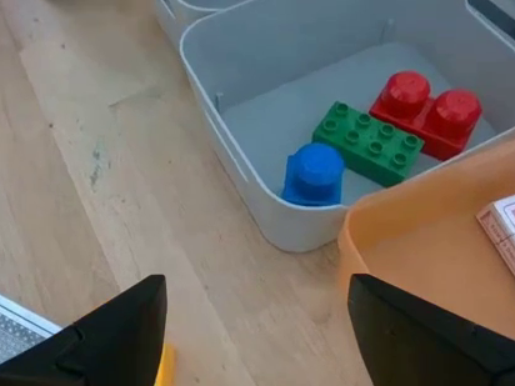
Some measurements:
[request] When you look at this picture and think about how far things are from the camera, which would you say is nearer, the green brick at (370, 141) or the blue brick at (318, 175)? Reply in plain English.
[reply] The closer one is the blue brick.
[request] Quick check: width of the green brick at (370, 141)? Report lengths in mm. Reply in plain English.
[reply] Roughly 38 mm.
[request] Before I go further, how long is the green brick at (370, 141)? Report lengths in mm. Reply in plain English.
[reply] 64 mm or so.
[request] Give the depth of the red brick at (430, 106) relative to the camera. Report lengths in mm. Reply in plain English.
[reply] Roughly 261 mm.
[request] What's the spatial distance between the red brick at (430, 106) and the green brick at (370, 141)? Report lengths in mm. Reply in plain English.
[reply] Roughly 48 mm in a straight line.
